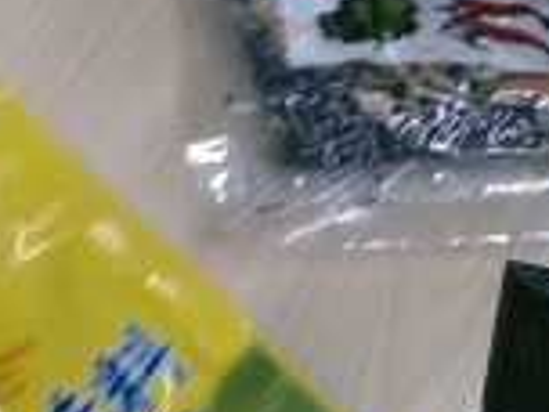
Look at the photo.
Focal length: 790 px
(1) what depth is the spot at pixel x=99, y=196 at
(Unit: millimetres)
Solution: approximately 200 mm
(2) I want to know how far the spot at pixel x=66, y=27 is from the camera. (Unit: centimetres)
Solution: approximately 26.0 cm
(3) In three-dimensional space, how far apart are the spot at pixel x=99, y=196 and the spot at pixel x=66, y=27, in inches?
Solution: approximately 3.4 in
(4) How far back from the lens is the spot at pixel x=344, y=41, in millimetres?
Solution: approximately 257 mm
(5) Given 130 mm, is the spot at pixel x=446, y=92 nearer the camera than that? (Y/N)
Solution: N
